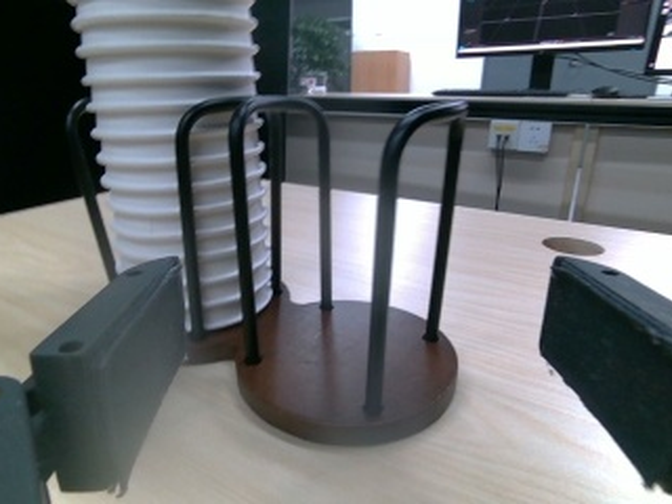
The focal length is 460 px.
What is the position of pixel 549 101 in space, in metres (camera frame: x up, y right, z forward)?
(0.413, 0.586, 1.267)

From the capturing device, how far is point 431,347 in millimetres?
226

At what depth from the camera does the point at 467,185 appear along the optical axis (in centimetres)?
150.1

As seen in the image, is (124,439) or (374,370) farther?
(374,370)

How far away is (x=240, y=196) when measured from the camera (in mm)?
189

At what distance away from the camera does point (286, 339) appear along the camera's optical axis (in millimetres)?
234

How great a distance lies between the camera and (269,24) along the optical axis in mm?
1213

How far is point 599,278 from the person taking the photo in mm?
85

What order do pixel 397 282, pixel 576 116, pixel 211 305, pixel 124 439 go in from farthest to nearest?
pixel 576 116 > pixel 397 282 > pixel 211 305 > pixel 124 439

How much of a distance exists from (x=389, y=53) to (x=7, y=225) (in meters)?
4.093

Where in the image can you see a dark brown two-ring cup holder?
[341, 368]

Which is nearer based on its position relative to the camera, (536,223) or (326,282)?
(326,282)

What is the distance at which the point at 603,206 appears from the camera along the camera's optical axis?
52.26 inches

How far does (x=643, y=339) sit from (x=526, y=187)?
4.796ft

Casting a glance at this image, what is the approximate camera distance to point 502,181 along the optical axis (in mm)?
1443

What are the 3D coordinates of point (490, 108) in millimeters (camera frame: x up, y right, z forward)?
(421, 451, 1346)

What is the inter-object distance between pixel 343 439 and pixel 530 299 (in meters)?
0.185

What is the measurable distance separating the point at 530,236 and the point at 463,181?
1120mm
